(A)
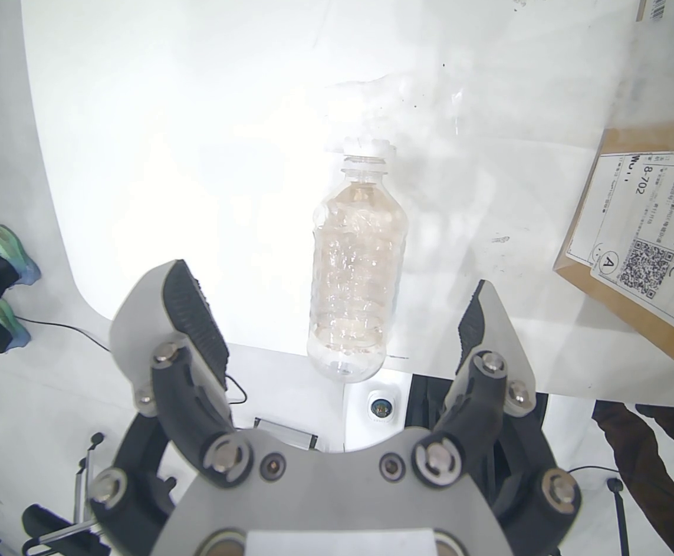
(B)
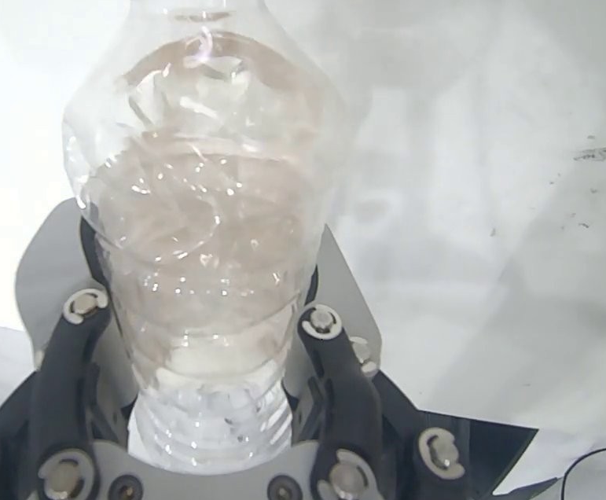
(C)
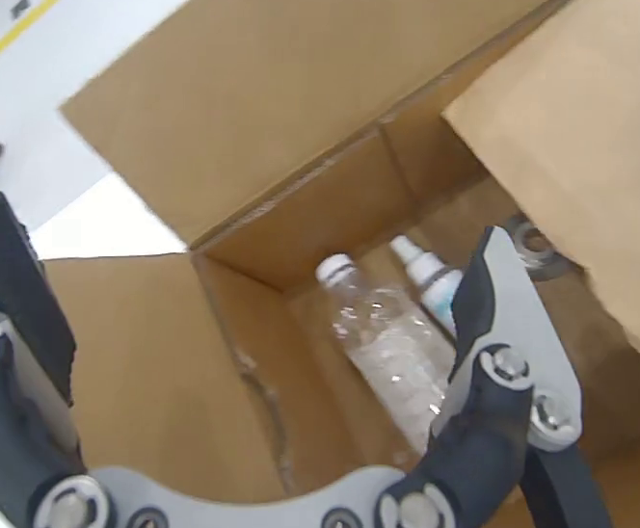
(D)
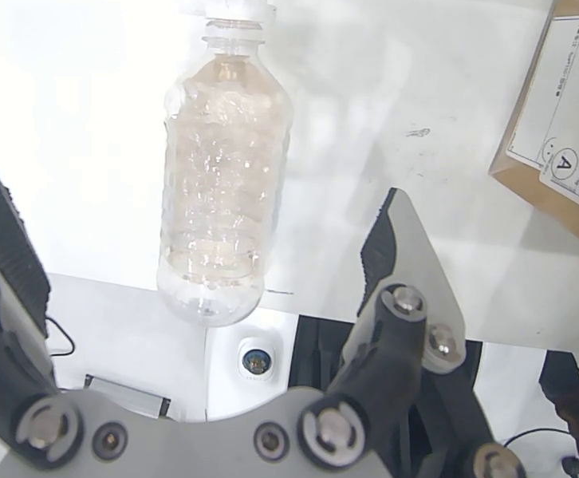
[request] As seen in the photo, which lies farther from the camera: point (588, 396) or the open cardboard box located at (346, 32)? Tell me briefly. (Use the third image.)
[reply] I'd go with point (588, 396).
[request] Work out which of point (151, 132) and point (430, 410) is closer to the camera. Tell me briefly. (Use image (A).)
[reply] Point (151, 132), it seems.
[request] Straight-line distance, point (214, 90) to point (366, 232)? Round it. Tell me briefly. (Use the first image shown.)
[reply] Estimated: 0.17 m.
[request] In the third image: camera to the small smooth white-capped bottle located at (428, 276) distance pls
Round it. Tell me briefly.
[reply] Roughly 0.38 m from the viewpoint.
